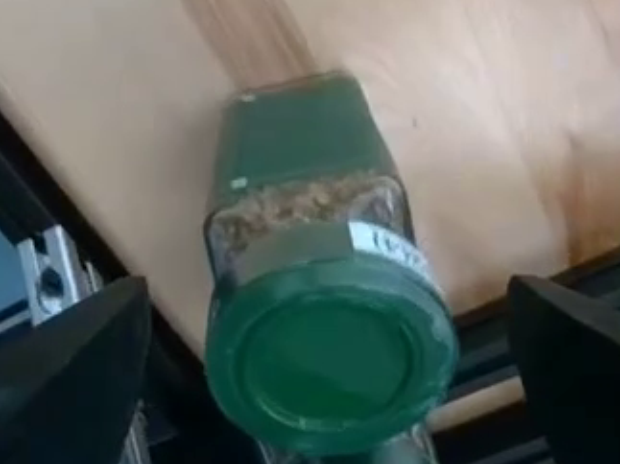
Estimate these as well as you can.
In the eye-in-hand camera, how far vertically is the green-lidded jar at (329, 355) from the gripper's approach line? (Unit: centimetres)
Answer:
Down: 0.9 centimetres.
